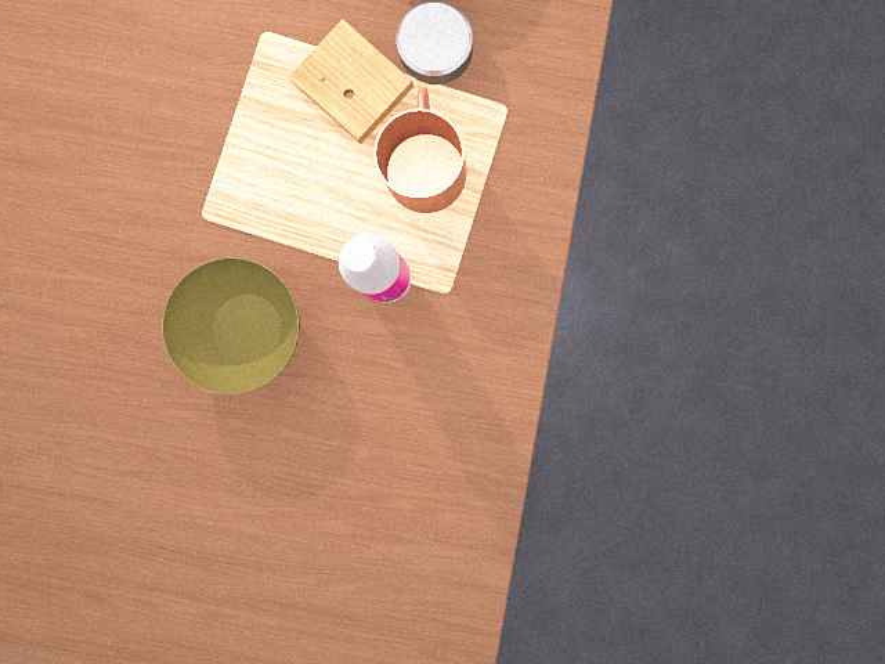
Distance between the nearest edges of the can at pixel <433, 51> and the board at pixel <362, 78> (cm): 0.6
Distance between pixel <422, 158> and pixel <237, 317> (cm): 27.6
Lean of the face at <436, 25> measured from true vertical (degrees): 90
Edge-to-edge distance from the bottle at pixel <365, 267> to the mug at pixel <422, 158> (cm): 5.3
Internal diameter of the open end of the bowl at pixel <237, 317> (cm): 14.2
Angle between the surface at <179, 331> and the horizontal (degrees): 62
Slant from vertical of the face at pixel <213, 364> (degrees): 41
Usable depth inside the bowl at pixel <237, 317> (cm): 5.4
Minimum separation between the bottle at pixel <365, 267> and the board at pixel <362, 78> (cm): 12.7
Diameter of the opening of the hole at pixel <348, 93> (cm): 1.2
